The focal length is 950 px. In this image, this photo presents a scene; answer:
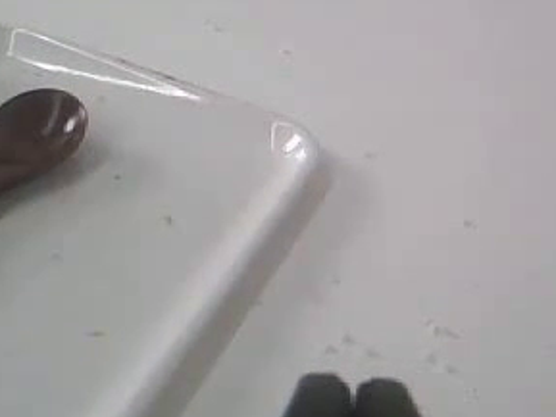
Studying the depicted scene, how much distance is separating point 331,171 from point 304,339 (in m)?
0.108

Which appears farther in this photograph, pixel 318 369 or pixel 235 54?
pixel 235 54

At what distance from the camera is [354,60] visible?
52.1 centimetres

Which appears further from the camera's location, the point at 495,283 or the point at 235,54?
the point at 235,54

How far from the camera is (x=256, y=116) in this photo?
0.463m

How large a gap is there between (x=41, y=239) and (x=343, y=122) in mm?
164

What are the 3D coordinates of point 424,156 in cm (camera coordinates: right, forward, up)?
(7.1, 45.3, 2.5)

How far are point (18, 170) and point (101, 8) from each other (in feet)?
0.550

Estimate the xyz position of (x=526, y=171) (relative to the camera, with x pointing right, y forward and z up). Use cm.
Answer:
(12.1, 45.3, 1.8)

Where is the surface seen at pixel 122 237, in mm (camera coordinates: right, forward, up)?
(-61, 381, -11)

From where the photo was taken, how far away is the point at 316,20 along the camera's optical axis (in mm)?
552

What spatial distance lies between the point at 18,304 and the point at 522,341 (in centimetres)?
18.7

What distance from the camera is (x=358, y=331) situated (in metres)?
0.355

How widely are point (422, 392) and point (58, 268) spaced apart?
0.467 feet

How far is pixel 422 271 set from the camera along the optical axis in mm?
386

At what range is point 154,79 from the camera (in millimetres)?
476

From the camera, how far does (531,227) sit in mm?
419

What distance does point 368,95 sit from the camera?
49.3 centimetres

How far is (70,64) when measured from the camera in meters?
0.479

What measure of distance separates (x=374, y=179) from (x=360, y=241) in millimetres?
46
